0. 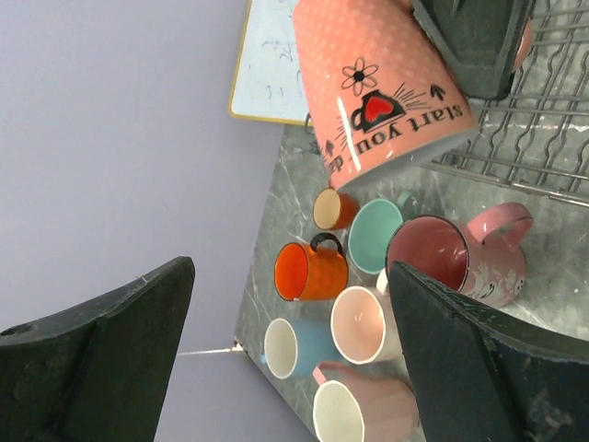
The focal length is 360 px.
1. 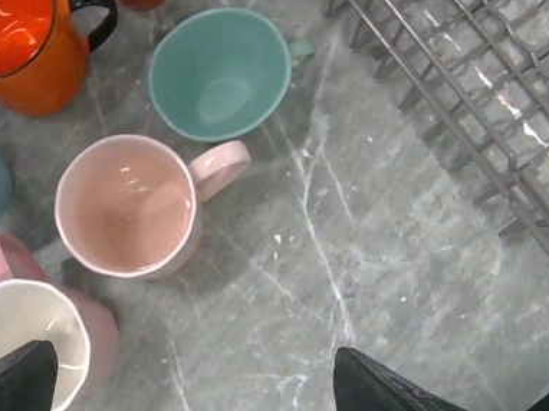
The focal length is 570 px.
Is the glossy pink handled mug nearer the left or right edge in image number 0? Right
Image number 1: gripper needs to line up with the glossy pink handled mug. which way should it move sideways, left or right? Left
